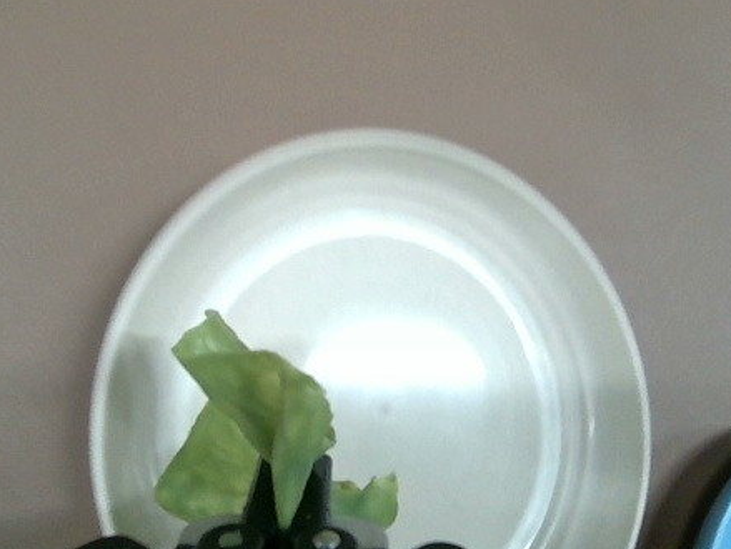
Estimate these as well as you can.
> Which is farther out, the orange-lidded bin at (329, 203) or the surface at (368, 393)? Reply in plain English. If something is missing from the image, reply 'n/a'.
n/a
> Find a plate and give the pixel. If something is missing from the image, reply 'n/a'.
(528, 295)
